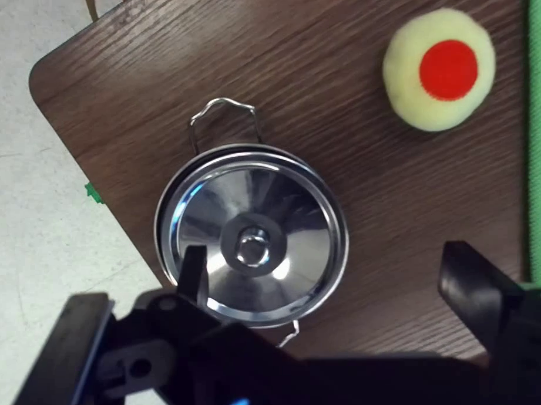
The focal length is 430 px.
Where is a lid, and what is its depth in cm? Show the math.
Pixel: (249, 206)
Edges: (176, 175), (331, 292)
Apparent size = sqrt((331 - 176)**2 + (292 - 175)**2) = 194 px
Actual size ~ 9.9 cm
Depth = focal length * actual size / apparent size = 430 * 9.9 / 194 = 21.9 cm
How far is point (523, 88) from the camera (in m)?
0.221
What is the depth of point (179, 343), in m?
0.099
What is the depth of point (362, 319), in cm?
27.1
